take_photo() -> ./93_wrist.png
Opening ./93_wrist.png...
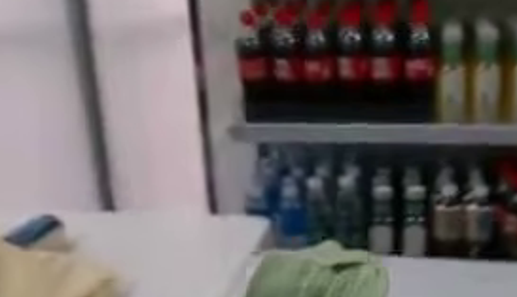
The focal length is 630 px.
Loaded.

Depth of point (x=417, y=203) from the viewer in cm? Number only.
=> 138
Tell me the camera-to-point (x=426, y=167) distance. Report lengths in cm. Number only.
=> 153
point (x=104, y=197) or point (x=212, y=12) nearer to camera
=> point (x=212, y=12)
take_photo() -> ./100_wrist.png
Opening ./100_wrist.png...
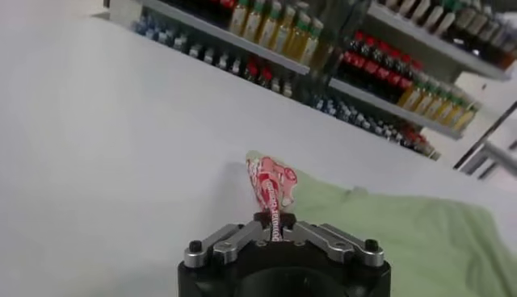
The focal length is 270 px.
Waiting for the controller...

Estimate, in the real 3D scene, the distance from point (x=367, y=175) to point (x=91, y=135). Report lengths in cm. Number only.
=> 37
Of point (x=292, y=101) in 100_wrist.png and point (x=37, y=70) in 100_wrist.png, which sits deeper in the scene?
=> point (x=292, y=101) in 100_wrist.png
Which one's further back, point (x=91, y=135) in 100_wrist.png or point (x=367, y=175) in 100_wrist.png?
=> point (x=367, y=175) in 100_wrist.png
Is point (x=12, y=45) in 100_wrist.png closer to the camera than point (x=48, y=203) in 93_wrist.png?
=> Yes.
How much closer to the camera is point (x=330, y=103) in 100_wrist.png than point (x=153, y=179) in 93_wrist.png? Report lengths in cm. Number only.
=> 86
